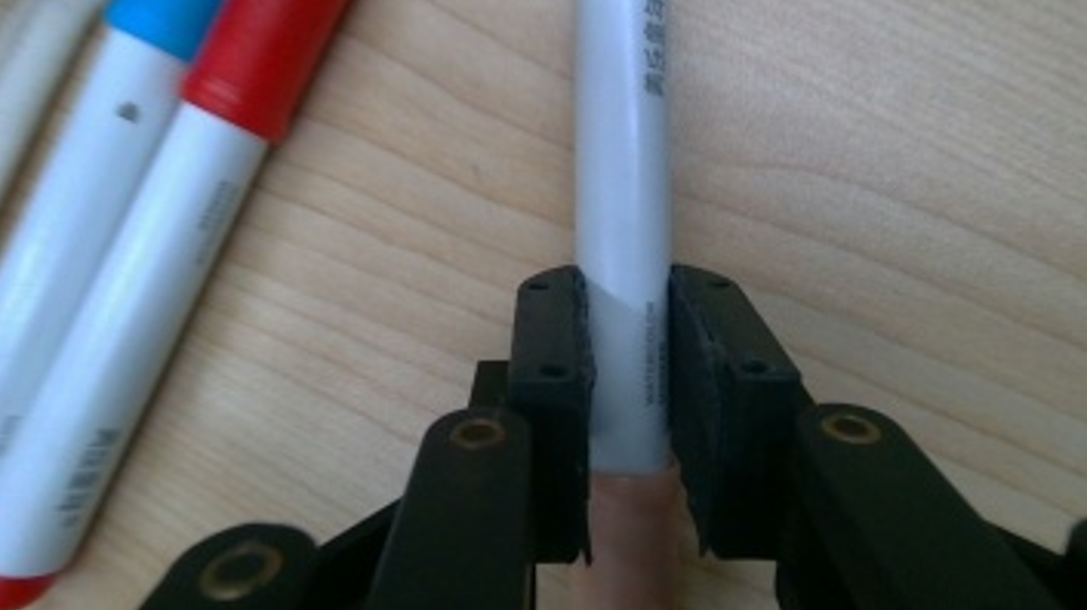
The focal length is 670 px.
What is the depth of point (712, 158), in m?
0.117
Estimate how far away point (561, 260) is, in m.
0.118
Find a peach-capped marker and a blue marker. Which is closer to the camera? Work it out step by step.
Peach-capped marker: pixel (623, 589), depth ≈ 8.7 cm
Blue marker: pixel (118, 90), depth ≈ 10.8 cm
Comparison: 8.7 < 10.8
Closer to the camera: peach-capped marker
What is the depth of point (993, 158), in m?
0.114
